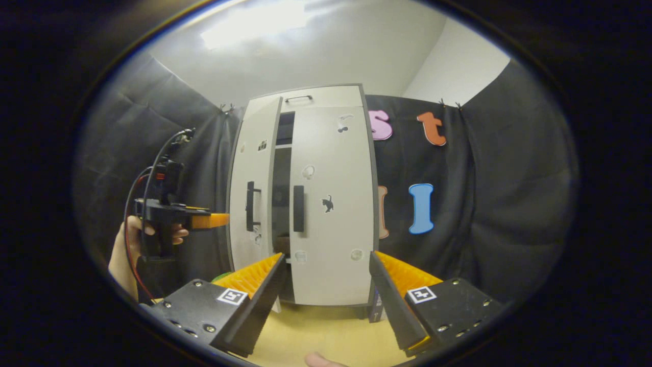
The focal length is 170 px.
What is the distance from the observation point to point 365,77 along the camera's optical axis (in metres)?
1.60

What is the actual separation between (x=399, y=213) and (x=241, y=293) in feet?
2.93

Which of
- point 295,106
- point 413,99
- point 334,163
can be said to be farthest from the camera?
point 413,99

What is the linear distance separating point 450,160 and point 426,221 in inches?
17.87

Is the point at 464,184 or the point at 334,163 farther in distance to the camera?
the point at 464,184

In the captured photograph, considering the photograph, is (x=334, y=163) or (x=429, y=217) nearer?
(x=334, y=163)

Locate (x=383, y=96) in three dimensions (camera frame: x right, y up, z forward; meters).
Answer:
(0.396, 0.693, 0.940)

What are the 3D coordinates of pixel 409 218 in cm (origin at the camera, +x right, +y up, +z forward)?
(46.9, -22.0, 81.1)

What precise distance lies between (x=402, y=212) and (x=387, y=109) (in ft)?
2.43

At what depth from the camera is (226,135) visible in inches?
35.18

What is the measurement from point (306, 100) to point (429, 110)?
853mm

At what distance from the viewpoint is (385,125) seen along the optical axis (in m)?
0.90

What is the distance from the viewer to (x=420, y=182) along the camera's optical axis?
823mm

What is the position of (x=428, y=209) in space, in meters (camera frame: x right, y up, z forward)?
(0.590, -0.168, 0.795)

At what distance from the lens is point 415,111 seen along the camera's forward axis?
0.88 metres

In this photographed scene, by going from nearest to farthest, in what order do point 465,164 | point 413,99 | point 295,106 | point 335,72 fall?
point 295,106, point 465,164, point 413,99, point 335,72

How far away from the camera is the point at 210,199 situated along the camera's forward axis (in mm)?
773

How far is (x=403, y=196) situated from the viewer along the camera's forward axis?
2.731ft

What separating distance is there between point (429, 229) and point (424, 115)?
0.83 metres

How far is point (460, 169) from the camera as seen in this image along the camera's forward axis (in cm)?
76.1

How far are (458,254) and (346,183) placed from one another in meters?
0.98

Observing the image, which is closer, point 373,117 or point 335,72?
point 373,117

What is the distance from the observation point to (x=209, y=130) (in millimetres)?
812
